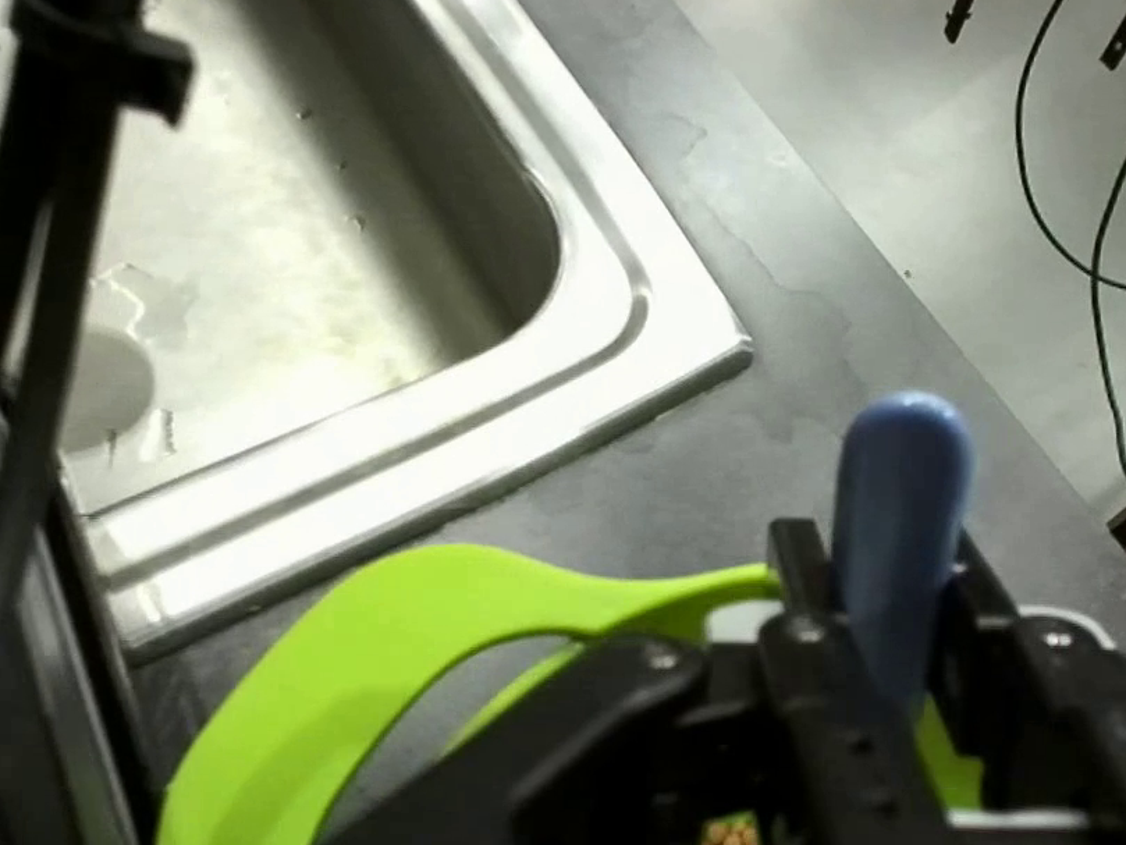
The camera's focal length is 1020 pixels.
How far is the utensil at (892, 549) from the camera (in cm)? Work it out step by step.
Actual span ≈ 1.9 cm
Opposite edges: (830, 542), (956, 557)
Span in the image = √((956 - 830)² + (557 - 542)²) = 127 px
Depth = focal length × actual span / span in the image = 1020 × 1.9 / 127 = 15.3 cm
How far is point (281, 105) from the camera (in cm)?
50.5
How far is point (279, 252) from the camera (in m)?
0.472
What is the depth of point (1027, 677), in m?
0.120
